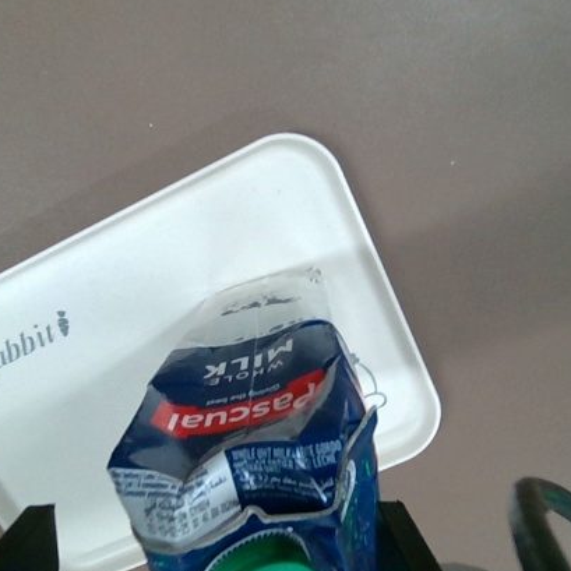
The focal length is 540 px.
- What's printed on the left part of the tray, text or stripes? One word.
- Text
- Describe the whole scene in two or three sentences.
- A crumpled, mostly dark blue Pascual whole milk carton with a green cap is over a white rounded tray on a plain brownish-grey surface. Black gripper parts show along the bottom edge, and a dark curved object is at the lower right.
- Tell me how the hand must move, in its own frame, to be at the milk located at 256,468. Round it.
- 1 cm to the right, then 2 cm up, then 2 cm back
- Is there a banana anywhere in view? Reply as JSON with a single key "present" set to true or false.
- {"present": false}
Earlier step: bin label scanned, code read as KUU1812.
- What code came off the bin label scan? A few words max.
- Bin code KUU1812
